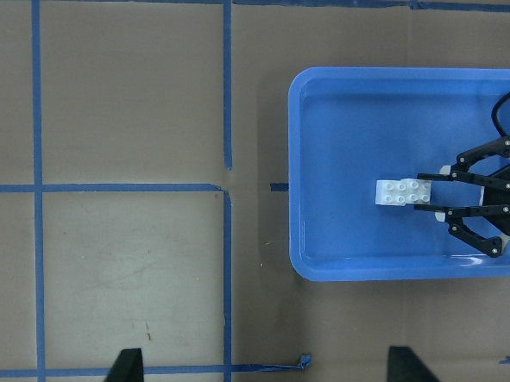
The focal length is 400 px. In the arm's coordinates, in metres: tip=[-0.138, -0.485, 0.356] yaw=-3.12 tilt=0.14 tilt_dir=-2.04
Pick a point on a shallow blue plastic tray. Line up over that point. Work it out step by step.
Shallow blue plastic tray: pixel (367, 125)
Going straight down, the gripper lands at: (230, 254)
Error right in the image ≈ 0.184 m
Error up in the image ≈ 0.166 m
Image right, in the arm's axes = (cos(yaw), sin(yaw)) = (cos(-3.12), sin(-3.12)) = (-1.000, -0.022)
Image up, in the arm's axes = (-sin(yaw), cos(yaw)) = (0.022, -1.000)
Move = error right × image right + error up × image up = 0.184 × (-1.000, -0.022) + 0.166 × (0.022, -1.000) = (-0.180, -0.170) m
New position = tip + move = (-0.138, -0.485) + (-0.180, -0.170) = (-0.318, -0.655) m
Length of the move = √((-0.180)² + (-0.170)²) = 0.248 m
Lined up before the move (within 0.02 m)? 0.248 ≥ 0.02, so no
